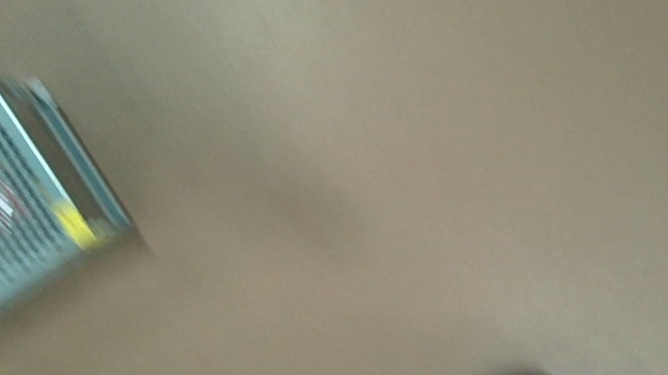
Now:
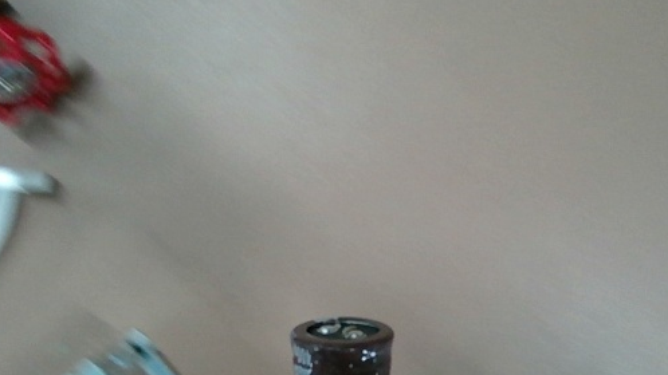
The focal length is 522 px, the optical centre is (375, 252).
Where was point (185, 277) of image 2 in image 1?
[90, 41]
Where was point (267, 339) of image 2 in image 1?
[155, 106]
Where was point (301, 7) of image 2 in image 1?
out of view
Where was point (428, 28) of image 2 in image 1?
out of view
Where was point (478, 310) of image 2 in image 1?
[346, 101]
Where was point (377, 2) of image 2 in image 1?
out of view
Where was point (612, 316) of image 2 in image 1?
[467, 123]
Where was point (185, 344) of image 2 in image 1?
[82, 103]
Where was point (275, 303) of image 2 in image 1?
[166, 73]
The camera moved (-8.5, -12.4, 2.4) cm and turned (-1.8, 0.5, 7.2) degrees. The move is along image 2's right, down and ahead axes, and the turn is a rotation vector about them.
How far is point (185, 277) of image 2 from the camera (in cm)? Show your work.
Same point in image 1: (90, 41)
Lens distortion: small
Without the rotation = (90, 41) rotated by (1.8, -0.5, -7.2) degrees = (55, 59)
Disparity in y = 59 - 277 = -218 px
Pixels from centre = 59 - 252 = -193 px
Depth = (focal length · move down - pixels from centre · move ahead) / disparity = (522 · (-12.4) - (-193) · 2.4) / (-218) = (-6472.8 - (-463.2)) / (-218) = -6009.6 / (-218) = 27.6 cm
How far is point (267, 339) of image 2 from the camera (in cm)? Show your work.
Same point in image 1: (155, 106)
Lens distortion: small
Without the rotation = (155, 106) rotated by (1.8, -0.5, -7.2) degrees = (130, 117)
Disparity in y = 117 - 339 = -222 px
Pixels from centre = 117 - 252 = -135 px
Depth = (focal length · move down - pixels from centre · move ahead) / disparity = (522 · (-12.4) - (-135) · 2.4) / (-222) = (-6472.8 - (-324)) / (-222) = -6148.8 / (-222) = 27.7 cm
